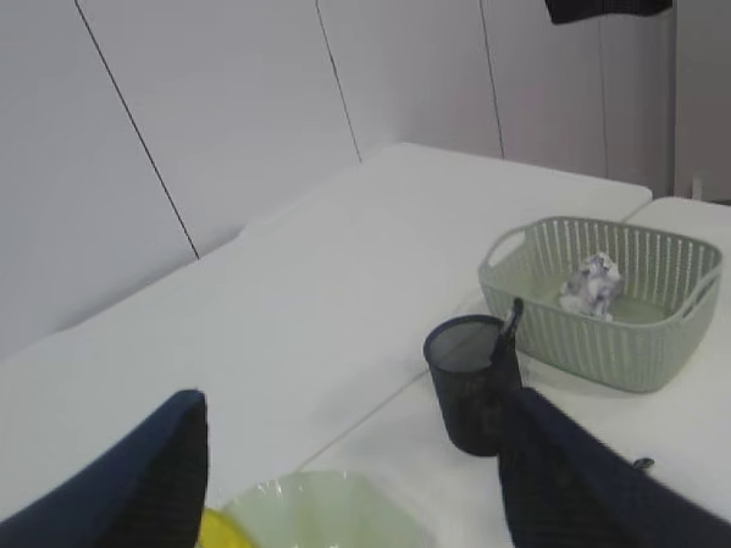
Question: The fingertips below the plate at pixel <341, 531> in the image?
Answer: No.

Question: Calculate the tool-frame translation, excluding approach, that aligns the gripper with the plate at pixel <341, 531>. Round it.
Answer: Move the gripper 1 centimetre to the left and 32 centimetres down.

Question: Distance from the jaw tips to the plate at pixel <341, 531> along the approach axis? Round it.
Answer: 30 centimetres in the pointing direction.

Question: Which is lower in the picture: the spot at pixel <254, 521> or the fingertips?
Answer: In the picture, the spot at pixel <254, 521> appears lower than the fingertips.

